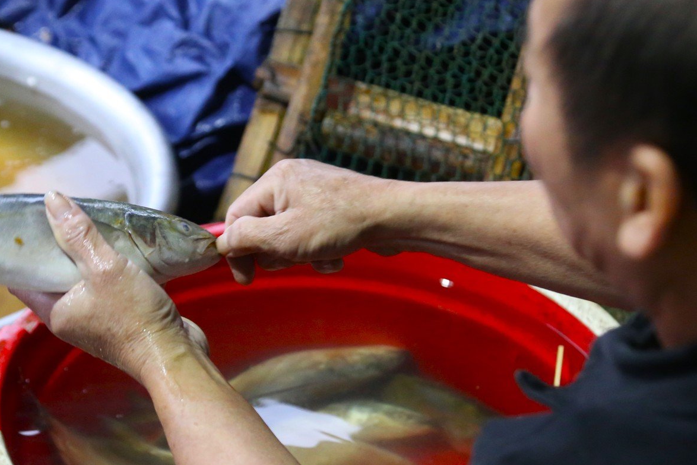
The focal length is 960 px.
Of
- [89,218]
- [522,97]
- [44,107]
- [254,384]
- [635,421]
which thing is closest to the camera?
[635,421]

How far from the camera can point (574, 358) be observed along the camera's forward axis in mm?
2341

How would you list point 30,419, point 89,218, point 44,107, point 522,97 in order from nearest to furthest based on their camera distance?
point 89,218 < point 30,419 < point 522,97 < point 44,107

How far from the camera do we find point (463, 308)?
2693 mm

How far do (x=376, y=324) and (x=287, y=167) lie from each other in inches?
36.5

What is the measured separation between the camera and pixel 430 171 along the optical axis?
10.9 feet

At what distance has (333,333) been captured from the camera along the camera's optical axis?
9.12 feet

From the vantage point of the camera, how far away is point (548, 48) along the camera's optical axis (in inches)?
37.1

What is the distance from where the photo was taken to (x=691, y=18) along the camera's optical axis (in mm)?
805

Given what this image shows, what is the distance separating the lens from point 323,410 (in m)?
2.58

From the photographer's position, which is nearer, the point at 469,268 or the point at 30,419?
the point at 30,419

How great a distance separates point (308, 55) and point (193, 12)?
3.87ft

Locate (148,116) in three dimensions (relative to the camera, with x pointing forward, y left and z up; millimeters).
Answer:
(3563, 743, 428)

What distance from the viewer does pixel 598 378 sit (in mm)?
1039

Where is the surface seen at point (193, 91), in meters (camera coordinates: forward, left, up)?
(3.99, 0.64, 0.58)

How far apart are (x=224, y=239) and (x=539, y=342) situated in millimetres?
960

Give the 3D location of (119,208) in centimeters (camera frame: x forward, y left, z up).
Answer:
(190, 46, 5)

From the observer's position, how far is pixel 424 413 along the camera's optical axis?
2.59 metres

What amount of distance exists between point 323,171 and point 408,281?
86 cm

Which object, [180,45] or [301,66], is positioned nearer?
[301,66]

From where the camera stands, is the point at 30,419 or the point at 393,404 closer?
the point at 30,419

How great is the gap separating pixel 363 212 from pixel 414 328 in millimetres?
903

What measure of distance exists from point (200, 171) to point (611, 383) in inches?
120
